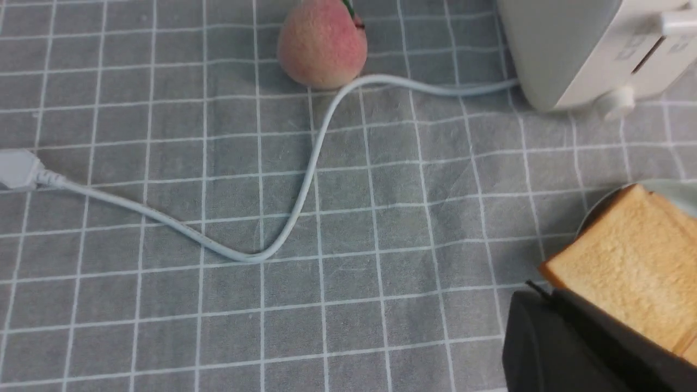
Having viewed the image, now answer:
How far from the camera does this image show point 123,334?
36.8 cm

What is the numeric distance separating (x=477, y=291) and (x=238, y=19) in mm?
331

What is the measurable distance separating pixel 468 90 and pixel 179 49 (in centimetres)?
26.8

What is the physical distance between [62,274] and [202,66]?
0.212 m

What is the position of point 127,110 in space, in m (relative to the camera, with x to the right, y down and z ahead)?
(-0.196, -0.081, 0.432)

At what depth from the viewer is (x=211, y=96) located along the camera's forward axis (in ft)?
1.449

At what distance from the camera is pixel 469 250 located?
15.88 inches

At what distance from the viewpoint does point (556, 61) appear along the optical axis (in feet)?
1.273

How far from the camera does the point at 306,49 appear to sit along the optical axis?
1.286 ft

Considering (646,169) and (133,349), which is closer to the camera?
(133,349)

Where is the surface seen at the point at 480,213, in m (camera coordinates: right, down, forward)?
(0.108, 0.009, 0.414)

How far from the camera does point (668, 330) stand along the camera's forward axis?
368mm

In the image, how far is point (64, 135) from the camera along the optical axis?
1.377 feet

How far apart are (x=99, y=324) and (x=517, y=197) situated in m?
0.347

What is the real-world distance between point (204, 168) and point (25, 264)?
0.153 m

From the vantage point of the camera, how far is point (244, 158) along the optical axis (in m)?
0.422

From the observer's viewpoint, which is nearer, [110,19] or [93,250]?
[93,250]

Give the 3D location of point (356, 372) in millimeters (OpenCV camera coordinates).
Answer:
(4, 127, 368)

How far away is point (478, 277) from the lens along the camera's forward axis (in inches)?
15.62

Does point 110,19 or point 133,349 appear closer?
point 133,349

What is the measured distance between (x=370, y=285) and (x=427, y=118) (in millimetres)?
158
